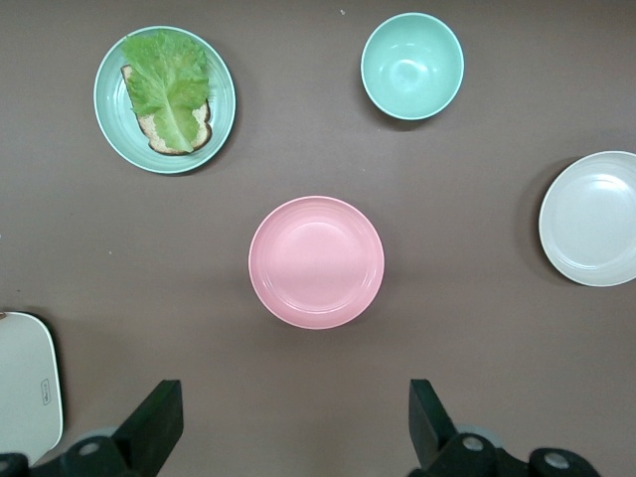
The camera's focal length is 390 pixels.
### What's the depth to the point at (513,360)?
Approximately 60.0 centimetres.

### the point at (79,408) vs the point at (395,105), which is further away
The point at (79,408).

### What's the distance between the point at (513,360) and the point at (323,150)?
roughly 43.8 centimetres

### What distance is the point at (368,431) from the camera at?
It's roughly 61.8 centimetres from the lens.

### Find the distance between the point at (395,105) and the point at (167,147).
roughly 32.5 centimetres

